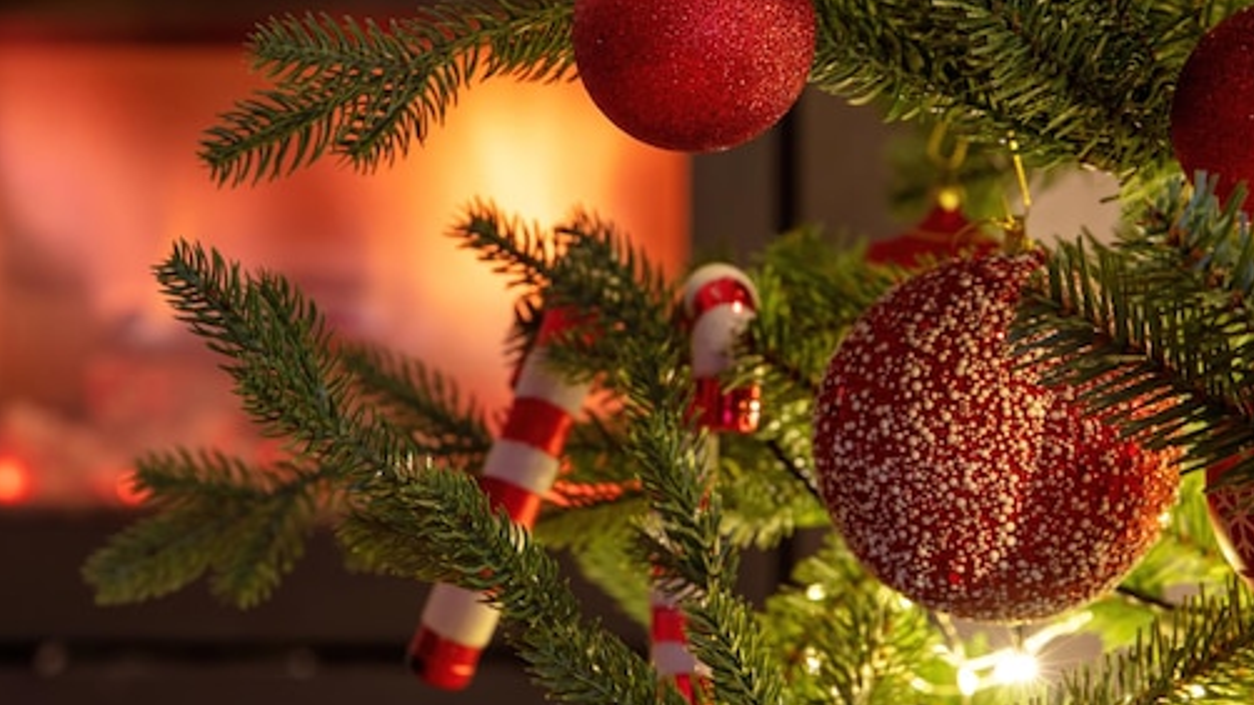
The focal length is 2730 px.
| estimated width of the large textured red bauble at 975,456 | 3.4 in. |
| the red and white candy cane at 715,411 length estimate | 4.7 in. |
